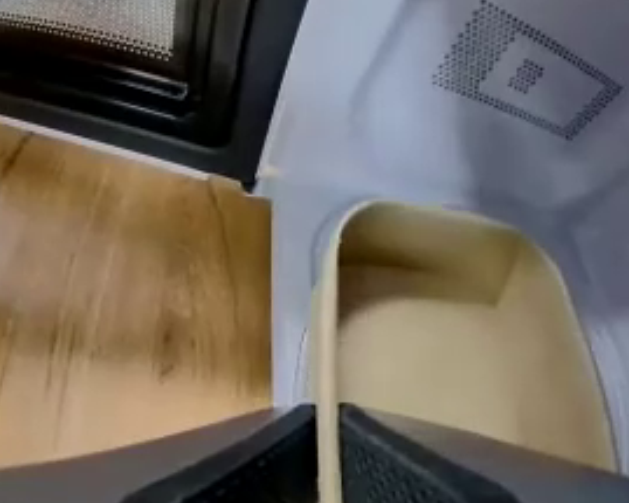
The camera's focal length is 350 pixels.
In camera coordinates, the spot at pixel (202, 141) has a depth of 19.8 cm.
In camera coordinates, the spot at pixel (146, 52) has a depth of 16.6 cm.
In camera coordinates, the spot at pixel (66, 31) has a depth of 15.4 cm.
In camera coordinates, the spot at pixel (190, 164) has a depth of 21.3 cm.
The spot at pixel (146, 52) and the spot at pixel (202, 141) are 5.9 cm apart.
